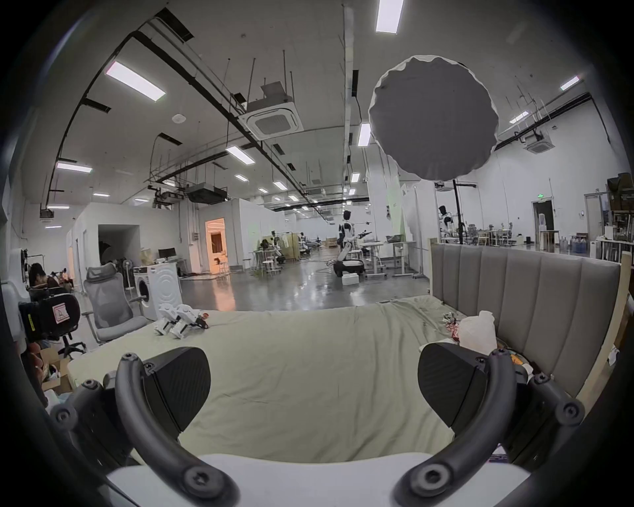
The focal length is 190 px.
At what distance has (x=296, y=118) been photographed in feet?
9.591

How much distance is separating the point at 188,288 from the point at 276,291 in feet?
10.003

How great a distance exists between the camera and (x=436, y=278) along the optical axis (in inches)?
39.95

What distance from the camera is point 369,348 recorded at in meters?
0.678

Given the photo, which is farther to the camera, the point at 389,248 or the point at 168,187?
the point at 168,187

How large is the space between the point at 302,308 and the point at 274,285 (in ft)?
6.065

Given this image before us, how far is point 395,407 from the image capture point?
1.174ft

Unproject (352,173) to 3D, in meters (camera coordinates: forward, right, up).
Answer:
(6.802, 1.367, 3.149)

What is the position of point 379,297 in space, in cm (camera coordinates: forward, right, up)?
(268.6, 93.2, -65.1)

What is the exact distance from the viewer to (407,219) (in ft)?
12.587

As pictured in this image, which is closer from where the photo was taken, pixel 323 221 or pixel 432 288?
pixel 432 288

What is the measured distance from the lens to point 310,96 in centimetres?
419.3

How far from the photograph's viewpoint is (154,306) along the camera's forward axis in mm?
1942

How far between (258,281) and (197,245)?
4.127 m

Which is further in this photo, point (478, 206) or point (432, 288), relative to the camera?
point (478, 206)

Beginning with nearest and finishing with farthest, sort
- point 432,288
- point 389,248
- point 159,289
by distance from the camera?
point 432,288, point 159,289, point 389,248

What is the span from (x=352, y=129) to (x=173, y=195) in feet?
24.354

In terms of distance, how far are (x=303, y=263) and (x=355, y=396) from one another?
6.593 metres

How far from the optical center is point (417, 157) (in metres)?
1.018

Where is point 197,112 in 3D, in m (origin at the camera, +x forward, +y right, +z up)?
(3.743, -3.555, 4.196)

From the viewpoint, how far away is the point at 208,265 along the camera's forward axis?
695.8 cm

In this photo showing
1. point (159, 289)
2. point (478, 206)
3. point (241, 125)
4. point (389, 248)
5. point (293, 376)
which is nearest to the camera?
point (293, 376)

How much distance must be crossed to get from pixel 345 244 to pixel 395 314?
344.3 cm
